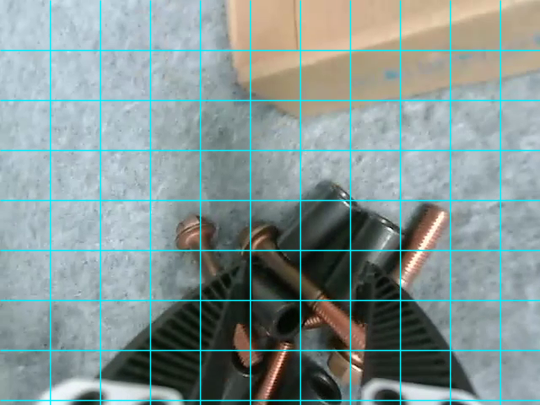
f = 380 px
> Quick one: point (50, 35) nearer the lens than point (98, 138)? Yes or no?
no
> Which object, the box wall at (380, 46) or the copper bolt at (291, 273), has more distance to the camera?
It's the copper bolt.
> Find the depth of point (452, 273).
Somewhere near 13.9 cm.
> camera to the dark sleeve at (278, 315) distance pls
Close to 15.4 cm.
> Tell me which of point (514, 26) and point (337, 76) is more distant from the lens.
That's point (337, 76).
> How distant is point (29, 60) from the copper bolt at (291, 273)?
Approximately 28.8 cm.
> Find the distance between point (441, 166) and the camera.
The camera is 14.4 cm from point (441, 166).
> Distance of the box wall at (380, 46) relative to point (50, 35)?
Close to 28.4 cm.
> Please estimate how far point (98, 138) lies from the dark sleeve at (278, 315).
approx 17.6 cm
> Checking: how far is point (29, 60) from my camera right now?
30.3 cm, roughly.
